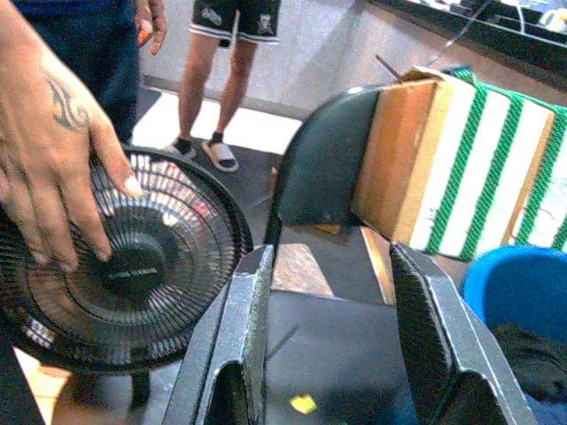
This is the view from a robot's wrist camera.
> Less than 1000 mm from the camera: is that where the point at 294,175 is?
Yes
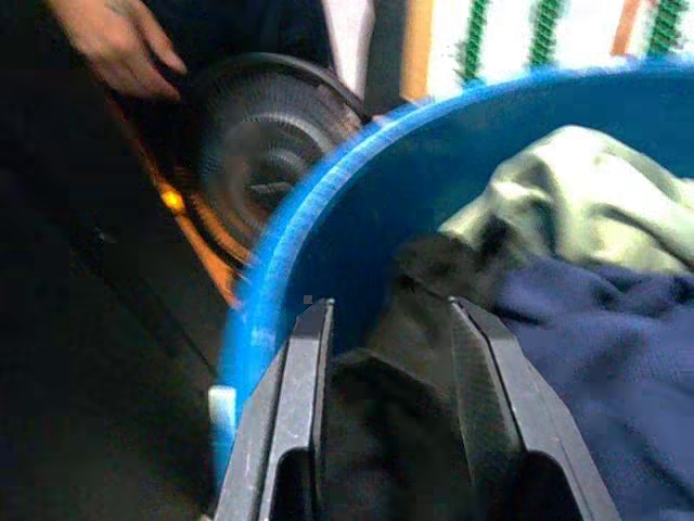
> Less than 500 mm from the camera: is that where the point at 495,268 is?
Yes
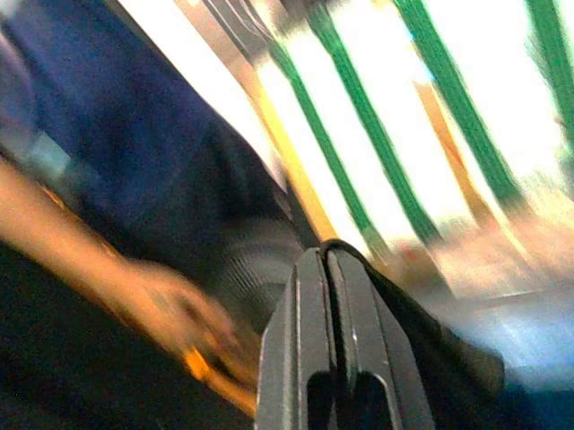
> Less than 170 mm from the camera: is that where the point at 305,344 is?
Yes
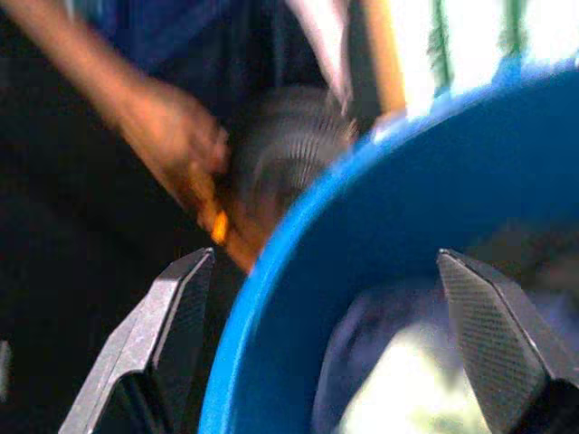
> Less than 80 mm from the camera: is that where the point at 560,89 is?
No
